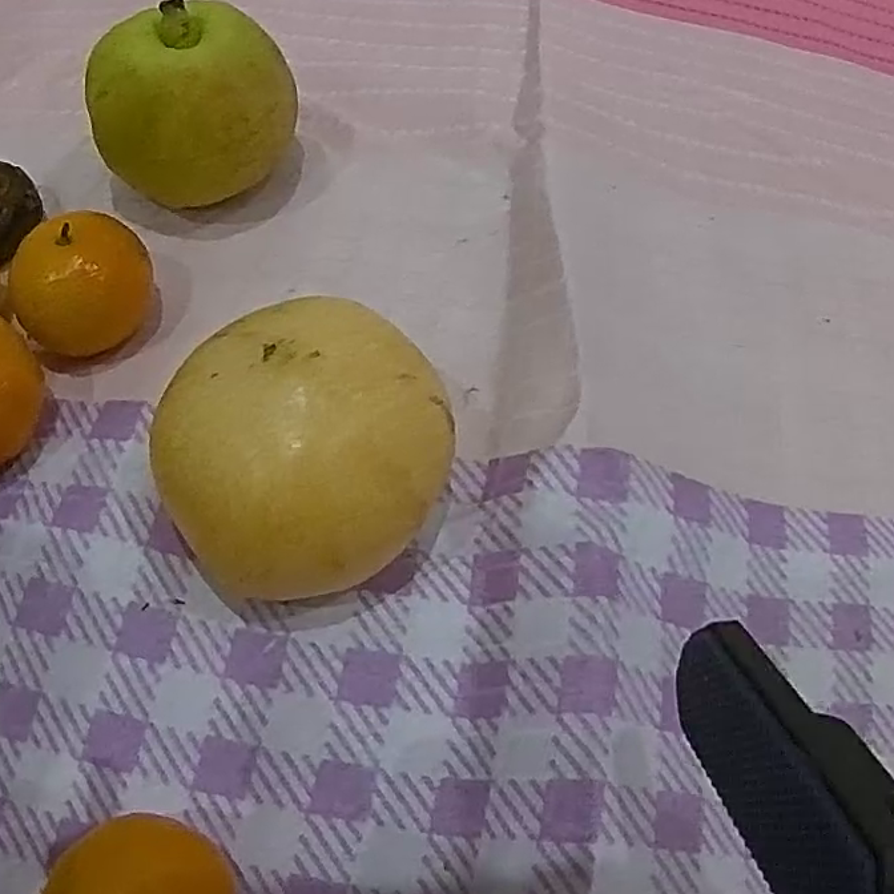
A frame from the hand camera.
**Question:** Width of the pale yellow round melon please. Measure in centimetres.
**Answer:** 6.3

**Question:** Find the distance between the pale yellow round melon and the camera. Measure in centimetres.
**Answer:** 15.5

